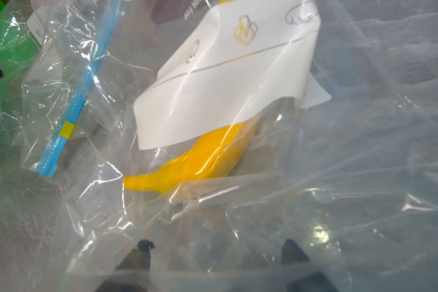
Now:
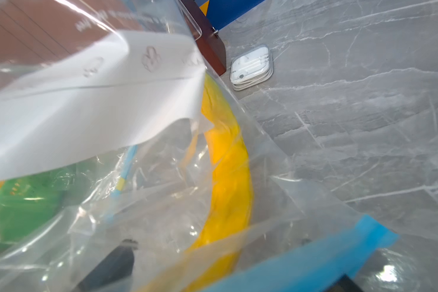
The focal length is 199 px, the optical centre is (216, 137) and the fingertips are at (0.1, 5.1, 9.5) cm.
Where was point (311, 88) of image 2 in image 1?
[331, 26]
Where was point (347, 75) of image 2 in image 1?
[380, 13]
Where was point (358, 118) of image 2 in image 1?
[395, 67]
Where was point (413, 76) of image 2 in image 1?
out of view
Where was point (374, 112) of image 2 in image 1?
[417, 61]
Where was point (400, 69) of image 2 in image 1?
out of view
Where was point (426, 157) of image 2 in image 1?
out of view
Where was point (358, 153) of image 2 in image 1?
[396, 111]
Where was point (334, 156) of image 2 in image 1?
[363, 113]
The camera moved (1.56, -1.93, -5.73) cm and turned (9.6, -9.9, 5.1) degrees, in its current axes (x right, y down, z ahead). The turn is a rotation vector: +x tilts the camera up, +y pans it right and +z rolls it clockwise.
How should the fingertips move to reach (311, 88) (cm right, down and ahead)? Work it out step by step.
Match in image 1: (331, 26)
Lens distortion: small
With the camera's turn undone = (331, 26) rotated by (-9.6, 9.9, -5.1) degrees = (360, 45)
Shift in x = 360 - 311 = 49 px
Pixels from centre = 360 - 216 = 144 px
Depth = (focal length * move right - pixels from centre * move ahead) / shift = (199 * 1.56 - 144 * (-5.73)) / 49 = (310.44 - (-825.12)) / 49 = 1135.56 / 49 = 23.2 cm
Right of the camera ≈ 11.2 cm
Down from the camera ≈ -5.3 cm
From the fingertips = (right, down, depth) - fingertips = (11.2, -5.3, 23.2) - (0.1, 5.1, 9.5) = (11.1, -10.4, 13.7) cm
Between the fingers? no
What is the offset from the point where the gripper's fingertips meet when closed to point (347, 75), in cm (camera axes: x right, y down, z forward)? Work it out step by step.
Match in image 1: (380, 13)
Lens distortion: small
With the camera's turn undone = (380, 13) rotated by (-9.6, 9.9, -5.1) degrees = (414, 24)
Shift in x = 414 - 347 = 67 px
Pixels from centre = 414 - 216 = 198 px
Depth = (focal length * move right - pixels from centre * move ahead) / shift = (199 * 1.56 - 198 * (-5.73)) / 67 = (310.44 - (-1134.54)) / 67 = 1444.98 / 67 = 21.6 cm
Right of the camera ≈ 14.3 cm
Down from the camera ≈ -6.2 cm
From the fingertips = (right, down, depth) - fingertips = (14.3, -6.2, 21.6) - (0.1, 5.1, 9.5) = (14.2, -11.3, 12.1) cm
Between the fingers? no
